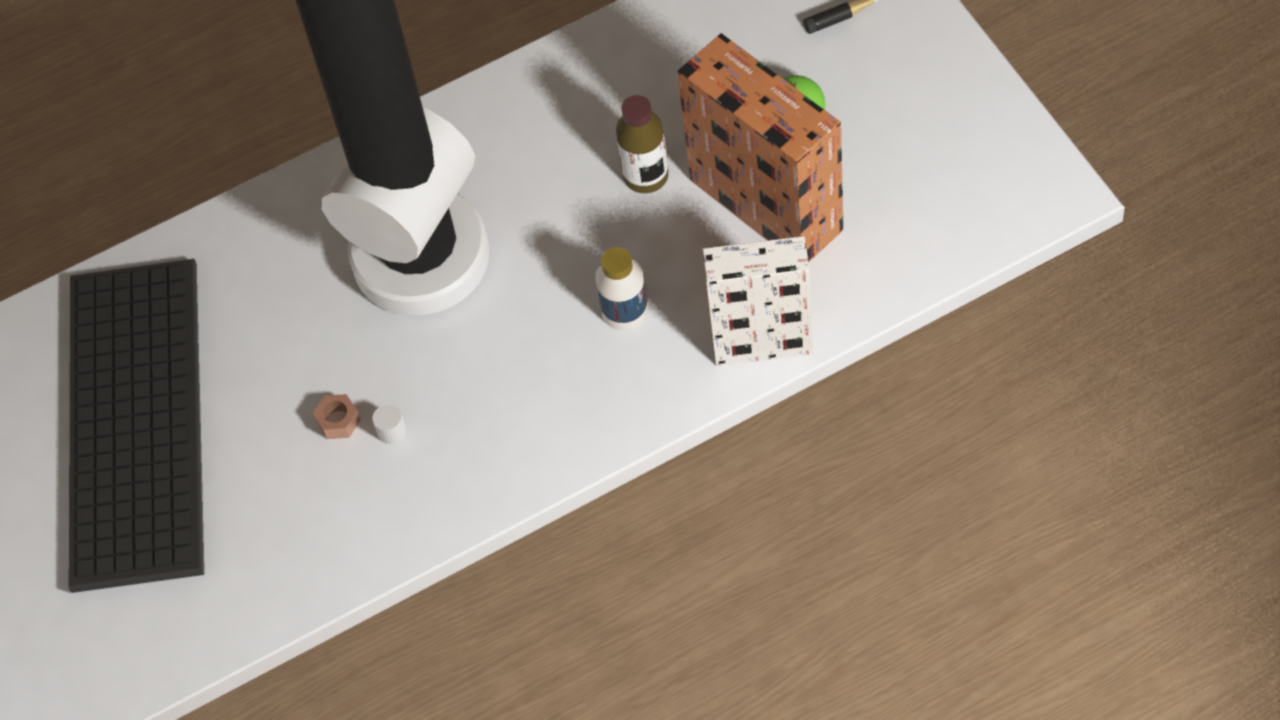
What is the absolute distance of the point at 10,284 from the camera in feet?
11.32

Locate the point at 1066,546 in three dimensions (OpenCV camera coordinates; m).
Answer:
(0.529, 0.231, 3.125)

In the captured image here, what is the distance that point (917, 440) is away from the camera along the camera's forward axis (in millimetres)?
3215

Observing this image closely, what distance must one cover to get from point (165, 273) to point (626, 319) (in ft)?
1.58

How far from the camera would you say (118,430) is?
2501mm

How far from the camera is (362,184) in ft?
7.90

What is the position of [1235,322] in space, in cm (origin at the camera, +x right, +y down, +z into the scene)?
(77.1, -4.9, 326.1)

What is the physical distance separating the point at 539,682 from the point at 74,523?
803 mm

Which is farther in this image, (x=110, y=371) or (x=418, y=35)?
(x=418, y=35)

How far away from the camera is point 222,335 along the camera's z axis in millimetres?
2566

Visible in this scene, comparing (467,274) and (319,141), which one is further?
(319,141)

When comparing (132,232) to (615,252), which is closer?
(615,252)

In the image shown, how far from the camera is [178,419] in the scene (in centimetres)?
250.1

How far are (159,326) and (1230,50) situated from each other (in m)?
1.64

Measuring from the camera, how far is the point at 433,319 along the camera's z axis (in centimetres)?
255.4

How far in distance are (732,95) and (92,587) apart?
777mm

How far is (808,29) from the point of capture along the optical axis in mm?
2681
